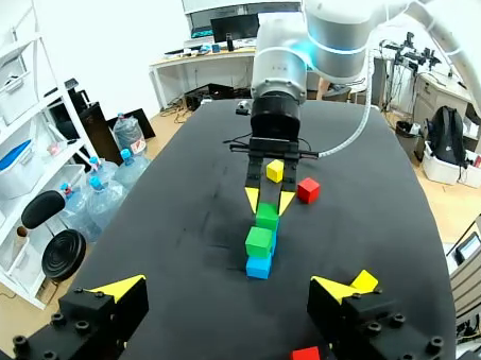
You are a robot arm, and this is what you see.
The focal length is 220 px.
Of the green cube located at <260, 238> and the red cube located at <305, 358>, the more remote from the camera is the green cube.
